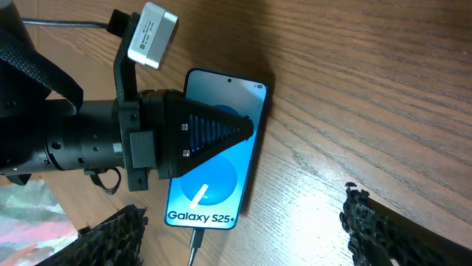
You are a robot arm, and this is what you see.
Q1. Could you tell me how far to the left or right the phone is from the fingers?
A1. 2.8 cm to the left

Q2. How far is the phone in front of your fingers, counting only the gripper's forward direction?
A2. 11.4 cm

